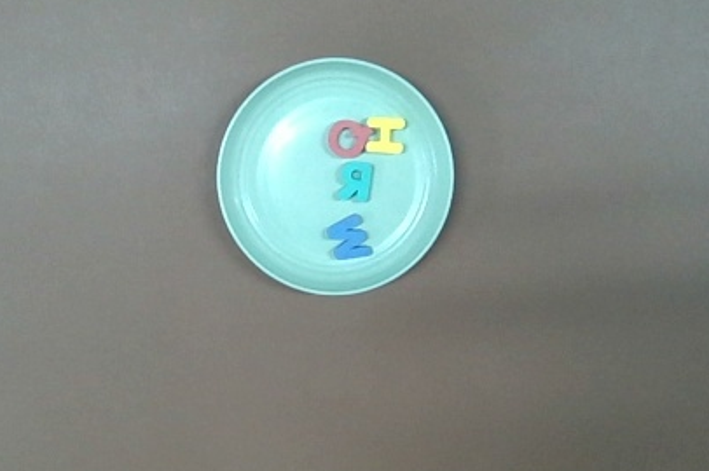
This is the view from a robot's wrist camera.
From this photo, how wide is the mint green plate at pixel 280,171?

In reality, the mint green plate at pixel 280,171 is 0.199 m wide.

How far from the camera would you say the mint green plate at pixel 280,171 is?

The camera sees the mint green plate at pixel 280,171 at a depth of 0.590 m.

